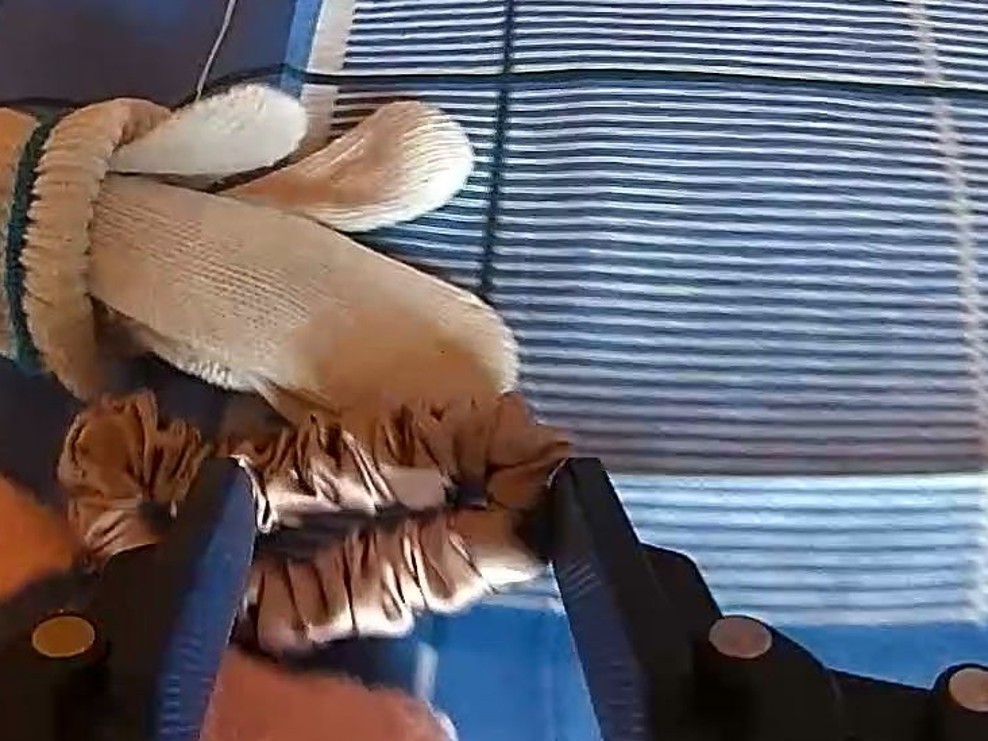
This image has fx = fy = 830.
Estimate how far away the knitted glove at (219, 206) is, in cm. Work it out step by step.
Actual size ≈ 4.8 cm
Edge pixels: (215, 383), (223, 94)
Size in pixels = √((223 − 215)² + (383 − 94)²) = 289 px
Distance = focal length × actual size ÷ size in pixels = 830 × 4.8 ÷ 289 = 13.8 cm
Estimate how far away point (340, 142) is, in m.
0.167
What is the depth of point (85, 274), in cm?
13.6
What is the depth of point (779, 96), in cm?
15.3
